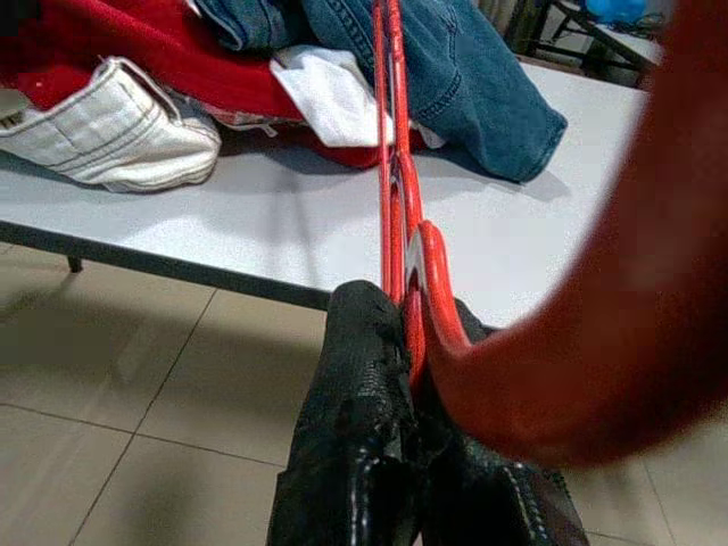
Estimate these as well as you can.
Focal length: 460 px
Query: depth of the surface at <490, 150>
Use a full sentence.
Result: The z-distance from the camera to the surface at <490, 150> is 35.6 cm.
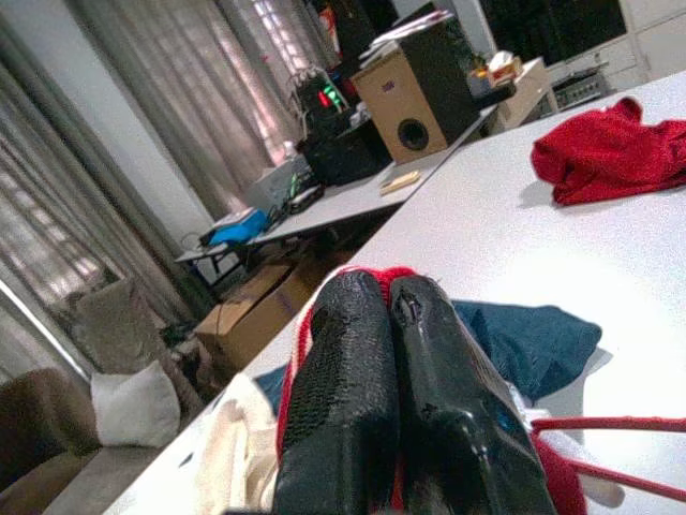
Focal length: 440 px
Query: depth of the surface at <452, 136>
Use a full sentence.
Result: The z-distance from the camera to the surface at <452, 136> is 127.6 cm.
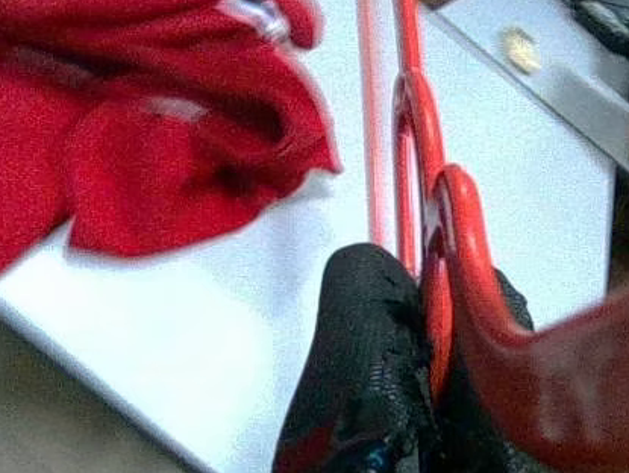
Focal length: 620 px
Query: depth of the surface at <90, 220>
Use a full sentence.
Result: The z-distance from the camera to the surface at <90, 220> is 29.7 cm.
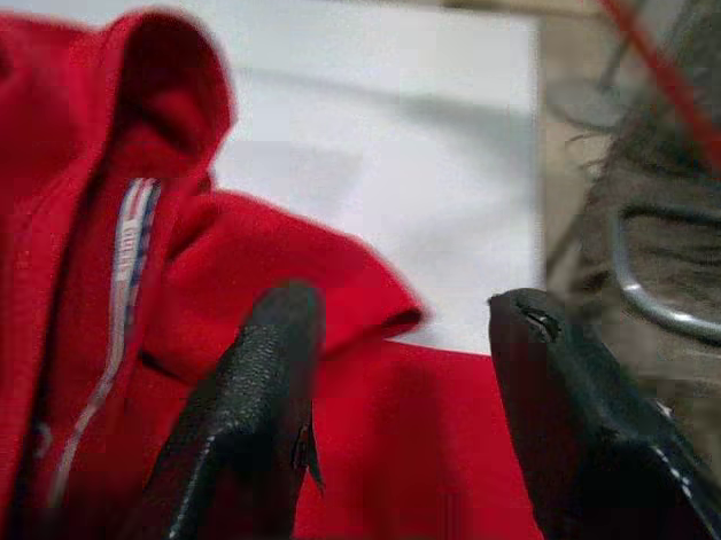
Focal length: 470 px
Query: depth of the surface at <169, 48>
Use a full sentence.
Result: The z-distance from the camera to the surface at <169, 48> is 12.9 cm.
